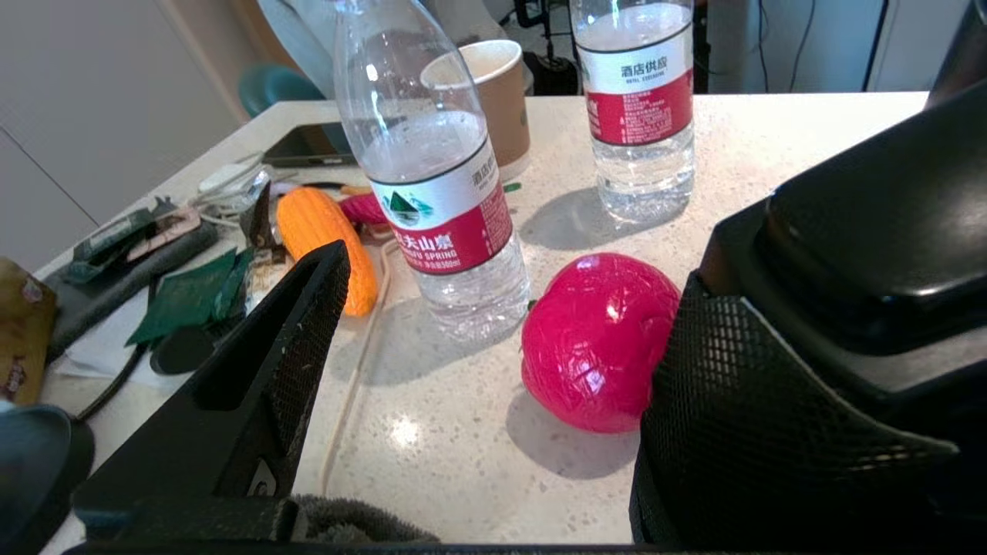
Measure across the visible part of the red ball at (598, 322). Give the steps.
Real size ≈ 7.9 cm
Edge pixels: (566, 423), (621, 254)
Size in the image = √((621 - 566)² + (423 - 254)²) = 178 px
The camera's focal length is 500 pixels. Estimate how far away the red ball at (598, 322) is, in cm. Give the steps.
Depth = focal length × real size / size in the image = 500 × 7.9 / 178 = 22.2 cm
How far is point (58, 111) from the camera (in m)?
1.30
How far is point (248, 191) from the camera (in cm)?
42.6
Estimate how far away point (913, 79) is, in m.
1.31
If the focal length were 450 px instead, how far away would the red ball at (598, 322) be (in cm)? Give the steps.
Depth = focal length × real size / size in the image = 450 × 7.9 / 178 = 20.0 cm
